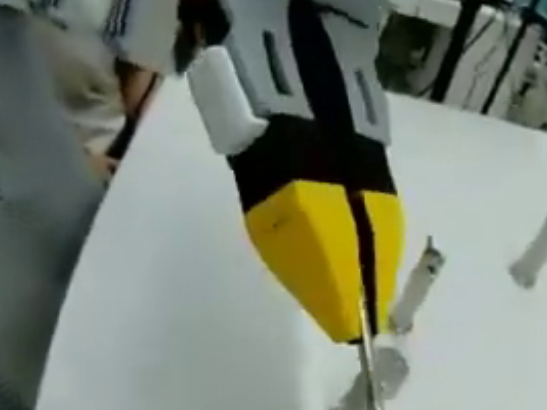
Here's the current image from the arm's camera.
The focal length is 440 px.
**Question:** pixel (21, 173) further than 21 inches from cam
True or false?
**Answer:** False.

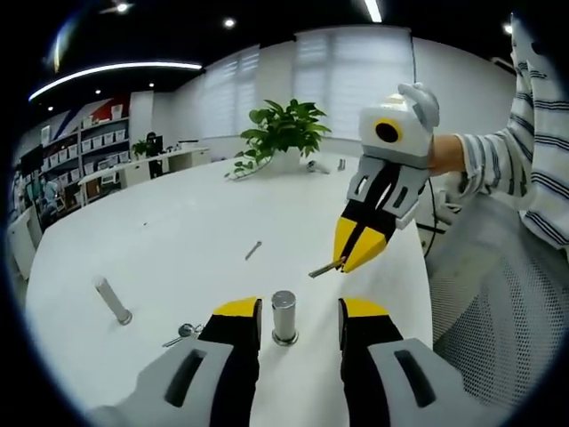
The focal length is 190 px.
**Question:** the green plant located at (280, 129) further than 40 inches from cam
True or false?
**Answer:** False.

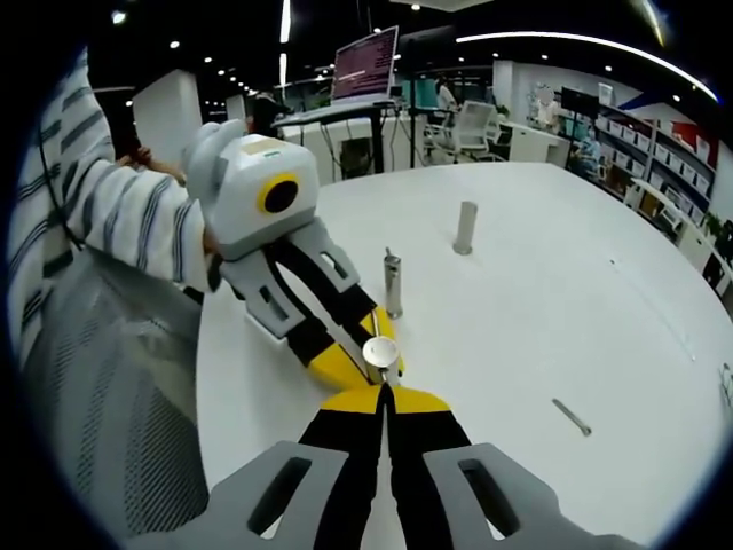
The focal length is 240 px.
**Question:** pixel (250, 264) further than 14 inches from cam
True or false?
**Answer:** False.

